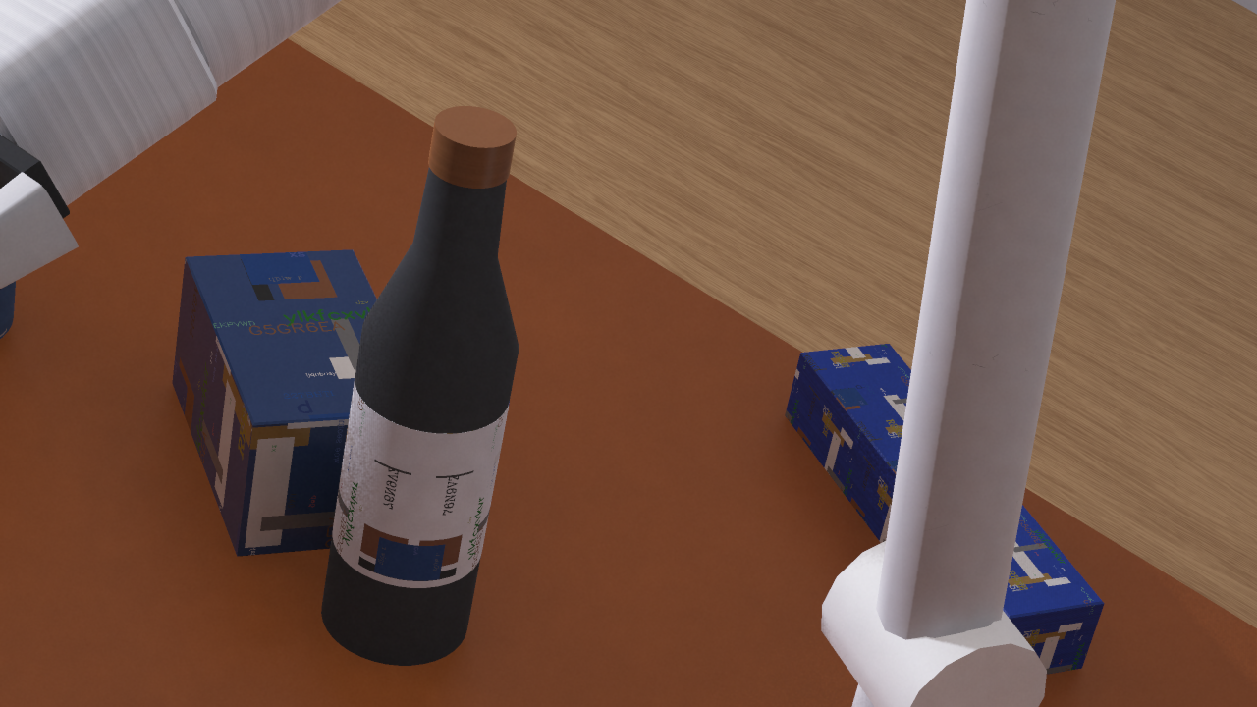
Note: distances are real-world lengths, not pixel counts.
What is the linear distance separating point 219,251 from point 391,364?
0.32m

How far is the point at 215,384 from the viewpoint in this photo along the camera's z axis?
3.806 ft

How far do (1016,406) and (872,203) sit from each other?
2202 mm

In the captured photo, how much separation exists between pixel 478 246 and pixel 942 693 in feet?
0.77

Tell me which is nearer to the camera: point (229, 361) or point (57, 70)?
point (57, 70)

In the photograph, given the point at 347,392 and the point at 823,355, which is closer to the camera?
the point at 347,392

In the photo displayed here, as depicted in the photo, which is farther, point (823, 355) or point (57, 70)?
point (823, 355)

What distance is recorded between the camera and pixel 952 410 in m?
0.90

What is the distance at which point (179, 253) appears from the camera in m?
1.32

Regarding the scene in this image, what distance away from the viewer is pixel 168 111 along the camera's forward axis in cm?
72.4

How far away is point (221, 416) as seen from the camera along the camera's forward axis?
1.15 metres

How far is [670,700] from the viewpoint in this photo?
1116 millimetres

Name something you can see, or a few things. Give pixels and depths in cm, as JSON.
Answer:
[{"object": "bottle", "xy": [428, 412], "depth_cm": 103.6}]

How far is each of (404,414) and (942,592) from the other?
221 millimetres

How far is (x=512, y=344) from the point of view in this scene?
1.05m

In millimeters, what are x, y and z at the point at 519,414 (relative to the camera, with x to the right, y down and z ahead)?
(-49, 28, 1263)

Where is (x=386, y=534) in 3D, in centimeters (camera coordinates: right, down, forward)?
(-9.3, 7.0, 107.0)

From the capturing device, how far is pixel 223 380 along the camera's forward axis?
1.15 meters
